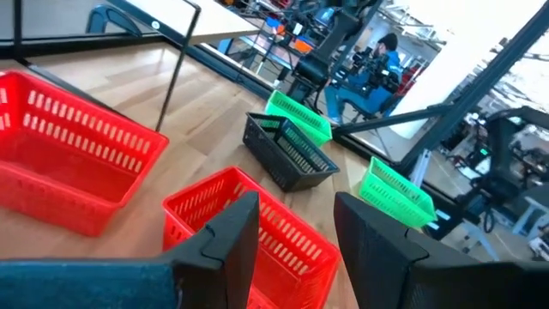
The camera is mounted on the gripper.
1. Which vertical rule-of-thirds line is the red basket @ <79, 154> farther from: left or right?
right
2. Is the claim 'the red basket @ <79, 154> is not on the left side of the photo' correct?
no
